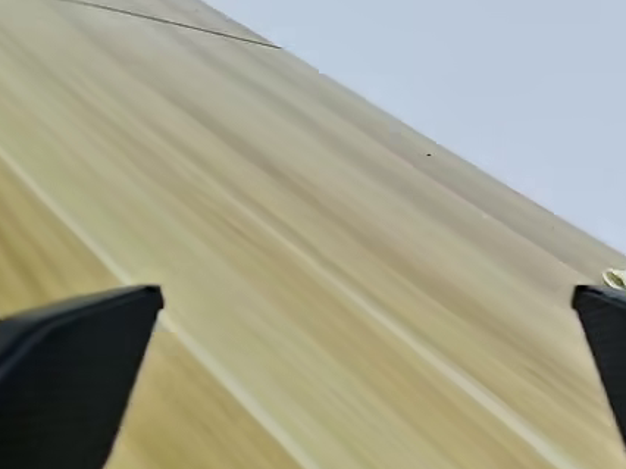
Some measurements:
Looking at this photo, what's the depth of the spot at (50, 396) (centimetres)? Just the number.
6.2

What's the distance between the spot at (232, 393) and the spot at (50, 396) (centimetres)? Just the number.
16.2

The spot at (199, 127) further away than the spot at (243, 405)? Answer yes or no.
yes

Depth estimate for the spot at (232, 393), please. (in centimetres) Just the number.
21.5

Does the camera see the spot at (105, 402) from a shorter distance than the spot at (534, 88)? Answer yes or no.
yes

